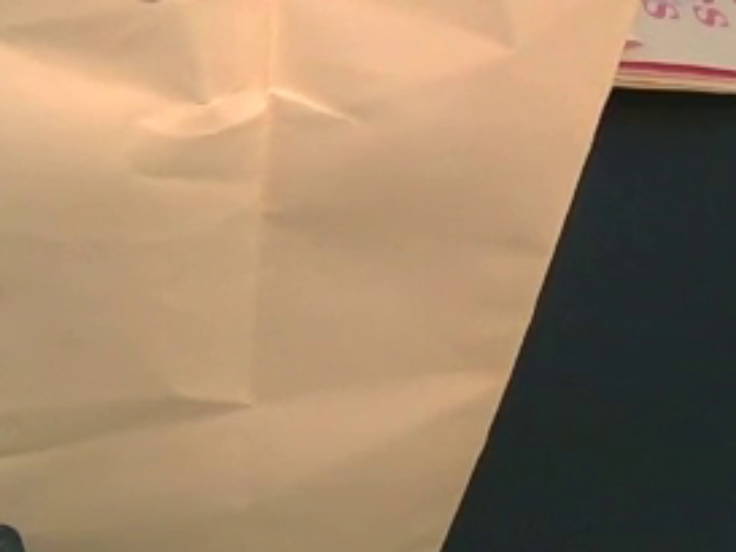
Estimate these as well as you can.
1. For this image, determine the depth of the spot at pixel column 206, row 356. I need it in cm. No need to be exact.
I'd estimate 21 centimetres.
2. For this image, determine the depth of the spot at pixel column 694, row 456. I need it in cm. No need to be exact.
I'd estimate 42 centimetres.
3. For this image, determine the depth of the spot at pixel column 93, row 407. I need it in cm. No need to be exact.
I'd estimate 22 centimetres.
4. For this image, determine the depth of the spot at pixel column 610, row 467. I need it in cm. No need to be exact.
I'd estimate 41 centimetres.
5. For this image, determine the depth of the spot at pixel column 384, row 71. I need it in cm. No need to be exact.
I'd estimate 17 centimetres.
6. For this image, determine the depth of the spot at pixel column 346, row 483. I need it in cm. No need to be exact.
I'd estimate 25 centimetres.
